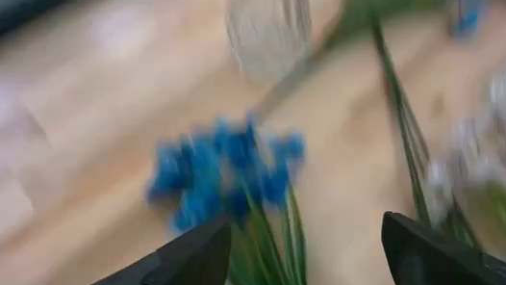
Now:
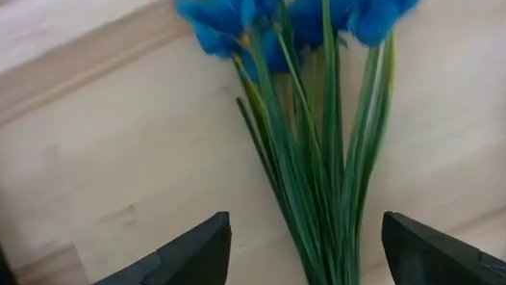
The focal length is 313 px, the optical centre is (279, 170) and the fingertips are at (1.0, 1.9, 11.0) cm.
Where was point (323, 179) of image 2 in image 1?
out of view
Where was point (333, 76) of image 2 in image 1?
[263, 222]
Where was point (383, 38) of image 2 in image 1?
[286, 195]
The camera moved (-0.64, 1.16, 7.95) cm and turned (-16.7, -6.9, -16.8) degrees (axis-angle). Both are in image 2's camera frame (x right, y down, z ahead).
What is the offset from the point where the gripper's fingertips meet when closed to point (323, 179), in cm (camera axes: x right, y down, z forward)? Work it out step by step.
Same point in image 1: out of view, so can't triangulate
Estimated depth ≈ 14.1 cm
Right of the camera = (x - centre x) × depth / focal length = (323 - 279) × 14.1 / 313 = 2.0 cm
Down from the camera = (y - centre y) × depth / focal length = (179 - 170) × 14.1 / 313 = 0.4 cm
Offset = (right, down, depth) - fingertips = (2.0, 0.4, 14.1) - (1.0, 1.9, 11.0) = (1.0, -1.5, 3.1) cm
Between the fingers? no
